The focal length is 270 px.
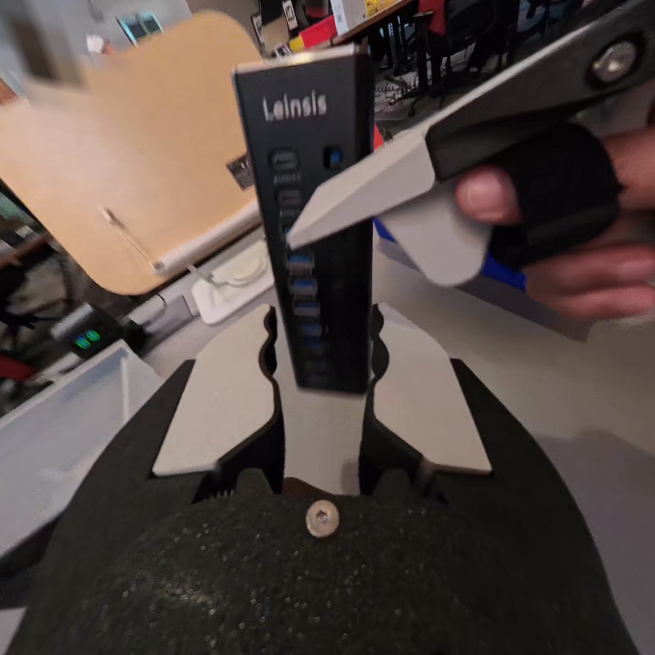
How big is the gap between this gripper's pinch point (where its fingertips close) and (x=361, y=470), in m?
0.170

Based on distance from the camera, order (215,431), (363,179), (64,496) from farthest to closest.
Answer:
(64,496)
(363,179)
(215,431)

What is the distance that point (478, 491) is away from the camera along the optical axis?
0.186 ft

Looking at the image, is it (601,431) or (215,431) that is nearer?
(215,431)

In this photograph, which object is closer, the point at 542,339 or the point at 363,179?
the point at 363,179

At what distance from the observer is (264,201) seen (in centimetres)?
11.7

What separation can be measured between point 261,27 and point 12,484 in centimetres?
466.1

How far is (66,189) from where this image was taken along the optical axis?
12.81 inches

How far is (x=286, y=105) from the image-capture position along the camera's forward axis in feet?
0.315

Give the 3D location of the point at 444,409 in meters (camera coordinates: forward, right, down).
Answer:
(0.074, 0.031, 0.022)

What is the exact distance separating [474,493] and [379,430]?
23 mm

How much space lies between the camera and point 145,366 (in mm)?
334

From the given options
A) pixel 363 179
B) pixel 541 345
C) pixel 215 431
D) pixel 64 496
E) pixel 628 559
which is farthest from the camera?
pixel 64 496

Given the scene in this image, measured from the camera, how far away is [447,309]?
0.319 m

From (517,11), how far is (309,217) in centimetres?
329.3

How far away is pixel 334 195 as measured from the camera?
9.7cm

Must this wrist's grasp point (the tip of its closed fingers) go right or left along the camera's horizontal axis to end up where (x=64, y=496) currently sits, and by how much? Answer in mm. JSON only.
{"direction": "left", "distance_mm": 318}

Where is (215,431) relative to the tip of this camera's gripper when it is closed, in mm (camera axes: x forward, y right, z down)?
(-75, -26, 36)

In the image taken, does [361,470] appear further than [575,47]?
Yes

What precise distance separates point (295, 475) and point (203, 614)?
0.791ft

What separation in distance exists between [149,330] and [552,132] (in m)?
0.600

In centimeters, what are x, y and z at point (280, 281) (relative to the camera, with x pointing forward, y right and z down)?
(13.8, -2.4, -2.3)

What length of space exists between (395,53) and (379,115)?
178.9cm

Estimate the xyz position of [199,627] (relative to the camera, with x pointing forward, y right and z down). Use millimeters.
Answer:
(38, -18, 41)

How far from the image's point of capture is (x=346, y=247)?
121 millimetres

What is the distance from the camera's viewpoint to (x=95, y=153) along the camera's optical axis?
32.9 centimetres

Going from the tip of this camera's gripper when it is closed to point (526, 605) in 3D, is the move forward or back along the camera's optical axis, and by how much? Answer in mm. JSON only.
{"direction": "back", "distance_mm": 103}
